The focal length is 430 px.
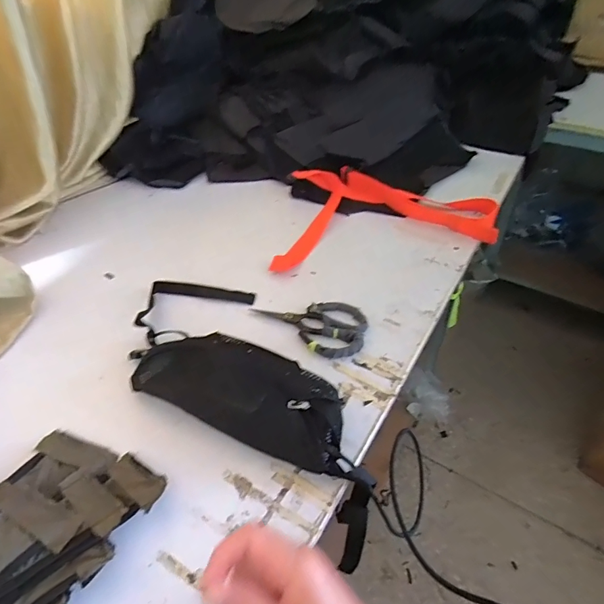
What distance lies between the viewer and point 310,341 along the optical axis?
2.065 ft

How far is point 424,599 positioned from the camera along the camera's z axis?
1022 mm

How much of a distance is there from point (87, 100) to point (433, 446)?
1.265m

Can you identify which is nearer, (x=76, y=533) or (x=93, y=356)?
(x=76, y=533)

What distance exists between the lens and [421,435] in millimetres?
1298

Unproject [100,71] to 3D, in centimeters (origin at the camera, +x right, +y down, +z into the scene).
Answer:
(-41.9, -48.0, 88.9)

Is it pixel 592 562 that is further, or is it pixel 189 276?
pixel 592 562

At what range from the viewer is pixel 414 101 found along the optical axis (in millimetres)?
960

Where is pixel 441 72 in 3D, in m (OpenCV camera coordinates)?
(0.332, -0.547, 1.019)

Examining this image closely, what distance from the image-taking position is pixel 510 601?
3.297 feet

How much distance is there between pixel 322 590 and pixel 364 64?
1073 millimetres

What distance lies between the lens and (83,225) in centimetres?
84.5

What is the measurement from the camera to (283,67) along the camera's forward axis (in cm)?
103.8

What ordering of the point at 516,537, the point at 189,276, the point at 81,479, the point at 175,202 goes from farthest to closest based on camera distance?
the point at 516,537 → the point at 175,202 → the point at 189,276 → the point at 81,479

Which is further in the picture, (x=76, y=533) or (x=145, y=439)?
(x=145, y=439)

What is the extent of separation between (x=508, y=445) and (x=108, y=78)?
4.734ft

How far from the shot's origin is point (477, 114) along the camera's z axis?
1181mm

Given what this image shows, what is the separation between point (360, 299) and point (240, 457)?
0.314 meters

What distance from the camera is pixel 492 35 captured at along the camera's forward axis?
1.082m

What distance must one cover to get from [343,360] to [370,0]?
965mm

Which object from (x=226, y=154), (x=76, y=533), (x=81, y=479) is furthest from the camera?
(x=226, y=154)

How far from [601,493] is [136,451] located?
1.283 metres

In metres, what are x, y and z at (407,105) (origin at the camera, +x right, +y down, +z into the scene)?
(0.235, -0.438, 0.952)
